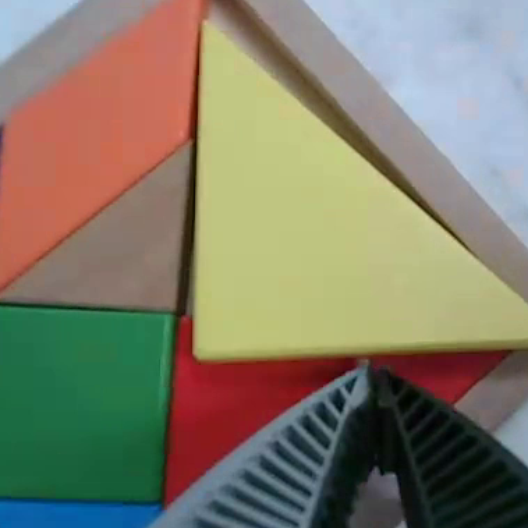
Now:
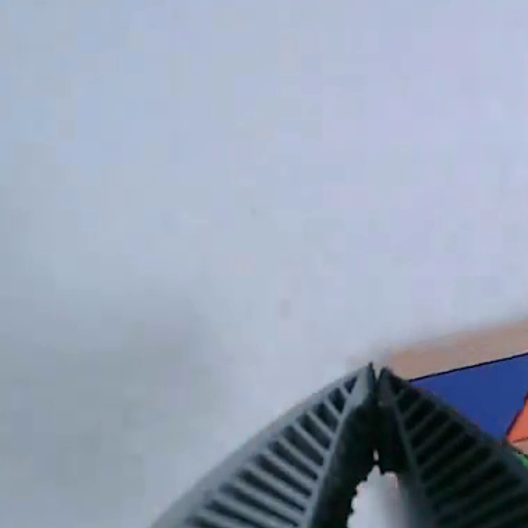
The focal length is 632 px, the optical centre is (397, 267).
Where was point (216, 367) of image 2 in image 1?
out of view
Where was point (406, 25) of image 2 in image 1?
out of view
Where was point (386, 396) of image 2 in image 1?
on the gripper
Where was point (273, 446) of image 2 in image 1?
on the gripper
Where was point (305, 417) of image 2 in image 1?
on the gripper
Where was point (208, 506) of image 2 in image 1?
on the gripper
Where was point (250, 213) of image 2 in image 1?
out of view
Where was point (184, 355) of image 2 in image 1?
out of view
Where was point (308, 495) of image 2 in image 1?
on the gripper
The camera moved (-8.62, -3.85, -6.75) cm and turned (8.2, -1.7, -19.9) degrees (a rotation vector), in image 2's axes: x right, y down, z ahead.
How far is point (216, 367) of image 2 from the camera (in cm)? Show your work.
Match in image 1: out of view, so can't triangulate
Depth by eye: about 19.6 cm
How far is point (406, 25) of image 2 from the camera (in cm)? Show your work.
Match in image 1: out of view, so can't triangulate
Depth by eye: about 20.6 cm
